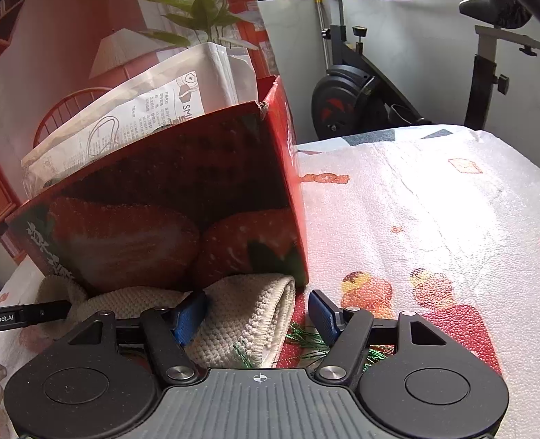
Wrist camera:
1. How much distance separates the camera from the exercise bike @ (366, 91), in centimetres? Format: JSON
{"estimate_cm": 81.5}
2. Looking at this photo, is the cloth @ (248, 313) or the point at (425, 186) farther from where the picture was taken? Format: JSON
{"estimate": "point at (425, 186)"}
3. The point at (118, 208) vs the bed cover @ (423, 208): is the first one nearer the camera? Format: JSON
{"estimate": true}
4. What's the depth to the point at (295, 73), in centimetres? Format: JSON
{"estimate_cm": 118.0}
5. Can you tell how far the point at (460, 232) is from the camera, in centimetres? Format: JSON
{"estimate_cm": 18.1}
6. Find out if the point at (419, 242) is farther than 9 cm from the camera
Format: JSON
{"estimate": true}
